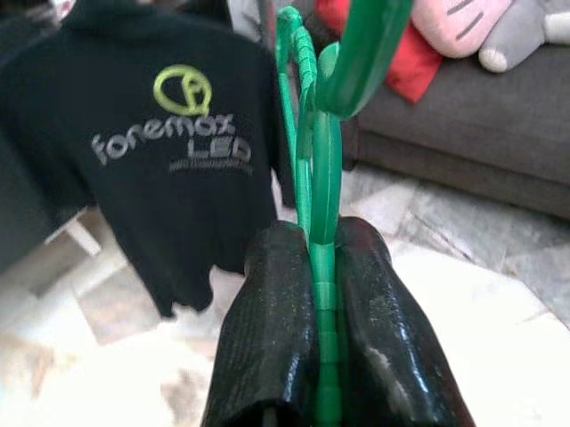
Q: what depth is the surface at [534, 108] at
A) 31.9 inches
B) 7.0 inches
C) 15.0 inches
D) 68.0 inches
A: A
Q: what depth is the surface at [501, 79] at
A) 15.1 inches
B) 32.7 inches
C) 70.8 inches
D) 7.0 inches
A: B
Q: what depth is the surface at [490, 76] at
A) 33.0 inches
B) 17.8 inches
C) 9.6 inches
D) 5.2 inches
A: A
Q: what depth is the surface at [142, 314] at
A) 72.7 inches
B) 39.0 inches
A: B
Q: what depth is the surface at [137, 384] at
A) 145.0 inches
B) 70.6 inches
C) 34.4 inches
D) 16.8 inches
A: C
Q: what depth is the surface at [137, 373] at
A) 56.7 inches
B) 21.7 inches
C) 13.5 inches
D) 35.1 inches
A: D
